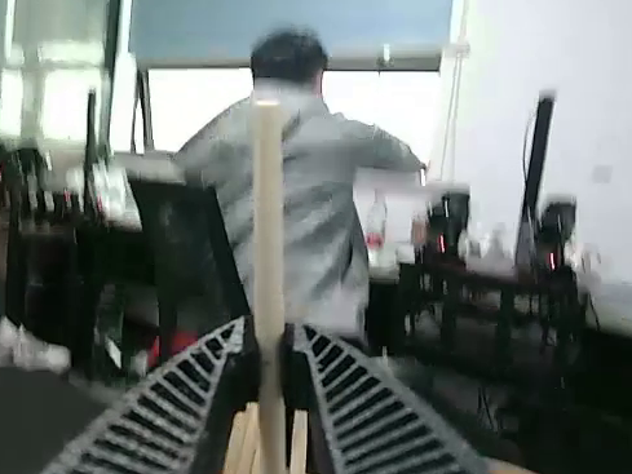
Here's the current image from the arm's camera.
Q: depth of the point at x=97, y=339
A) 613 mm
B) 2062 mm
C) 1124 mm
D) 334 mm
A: B) 2062 mm
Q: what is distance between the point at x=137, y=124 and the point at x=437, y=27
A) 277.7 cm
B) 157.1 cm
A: B) 157.1 cm
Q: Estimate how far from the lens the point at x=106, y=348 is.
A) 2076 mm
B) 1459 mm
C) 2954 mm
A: A) 2076 mm
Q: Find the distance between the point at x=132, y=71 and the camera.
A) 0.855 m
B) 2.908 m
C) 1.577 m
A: B) 2.908 m
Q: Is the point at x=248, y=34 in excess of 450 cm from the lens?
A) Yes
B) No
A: B) No
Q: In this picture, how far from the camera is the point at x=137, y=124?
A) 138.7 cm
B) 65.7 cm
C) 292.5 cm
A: C) 292.5 cm
